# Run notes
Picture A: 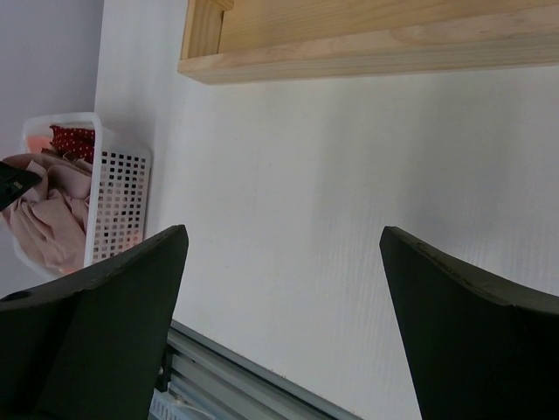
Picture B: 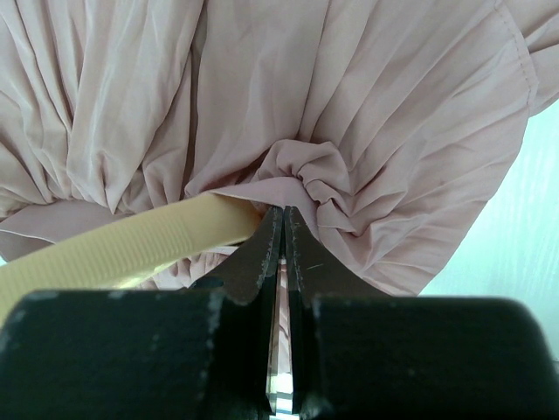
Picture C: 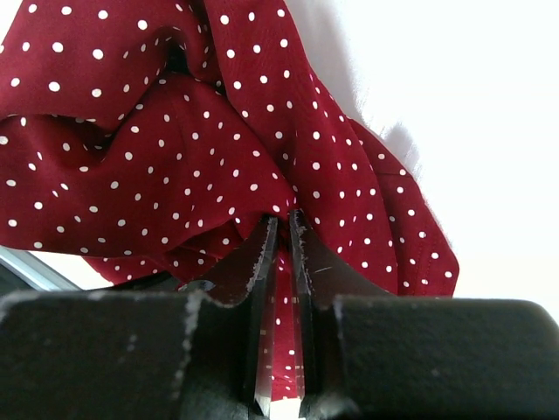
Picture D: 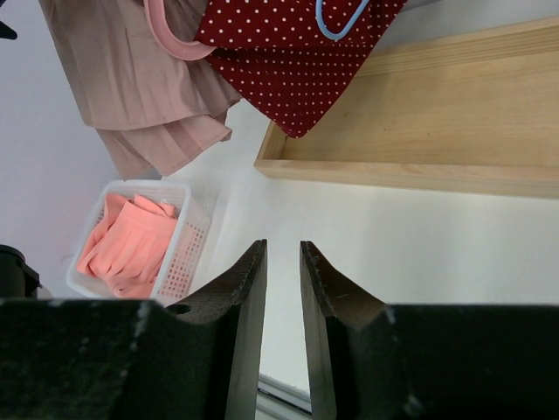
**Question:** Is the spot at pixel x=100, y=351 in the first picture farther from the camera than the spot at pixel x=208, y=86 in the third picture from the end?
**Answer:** no

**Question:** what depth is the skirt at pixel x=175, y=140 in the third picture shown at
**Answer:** approximately 6.1 inches

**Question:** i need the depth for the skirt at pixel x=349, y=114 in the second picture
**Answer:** approximately 6.6 inches

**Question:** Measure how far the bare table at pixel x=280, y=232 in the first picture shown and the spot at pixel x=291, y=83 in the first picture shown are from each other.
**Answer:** approximately 5.7 inches

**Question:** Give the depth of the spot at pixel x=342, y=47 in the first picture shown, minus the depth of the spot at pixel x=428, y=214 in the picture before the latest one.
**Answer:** 3.2 inches

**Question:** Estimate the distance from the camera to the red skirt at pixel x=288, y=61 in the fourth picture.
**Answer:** approximately 16.3 inches

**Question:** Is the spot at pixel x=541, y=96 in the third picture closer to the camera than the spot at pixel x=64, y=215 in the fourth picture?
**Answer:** yes

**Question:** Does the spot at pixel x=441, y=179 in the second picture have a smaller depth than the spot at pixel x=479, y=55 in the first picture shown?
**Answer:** yes

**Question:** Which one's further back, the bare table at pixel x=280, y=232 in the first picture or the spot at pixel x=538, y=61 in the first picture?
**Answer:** the bare table at pixel x=280, y=232 in the first picture

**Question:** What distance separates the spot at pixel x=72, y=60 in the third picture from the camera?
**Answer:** approximately 5.2 inches

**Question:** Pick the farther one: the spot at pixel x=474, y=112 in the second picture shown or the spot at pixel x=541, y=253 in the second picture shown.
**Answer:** the spot at pixel x=541, y=253 in the second picture shown

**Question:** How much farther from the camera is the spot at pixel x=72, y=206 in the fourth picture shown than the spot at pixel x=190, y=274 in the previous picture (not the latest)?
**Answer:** 25.7 inches

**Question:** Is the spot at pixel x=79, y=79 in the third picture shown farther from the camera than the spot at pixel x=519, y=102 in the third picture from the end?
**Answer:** no

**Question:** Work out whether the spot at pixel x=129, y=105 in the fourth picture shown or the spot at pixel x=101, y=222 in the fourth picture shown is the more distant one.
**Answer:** the spot at pixel x=101, y=222 in the fourth picture shown

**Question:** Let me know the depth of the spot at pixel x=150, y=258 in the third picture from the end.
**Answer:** approximately 5.9 inches

